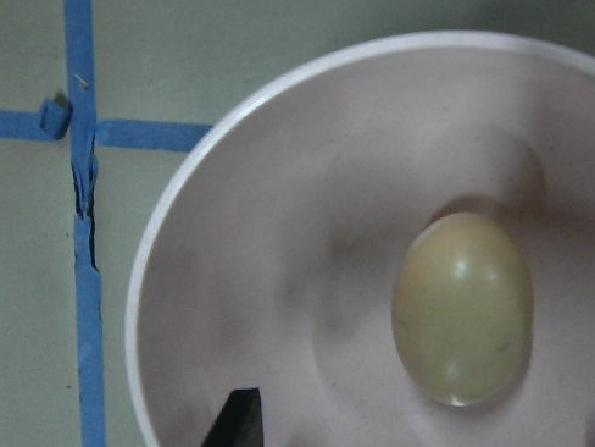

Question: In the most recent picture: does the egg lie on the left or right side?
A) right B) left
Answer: A

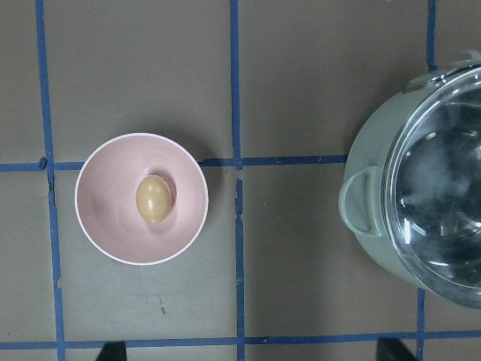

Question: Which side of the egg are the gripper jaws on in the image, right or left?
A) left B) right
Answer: B

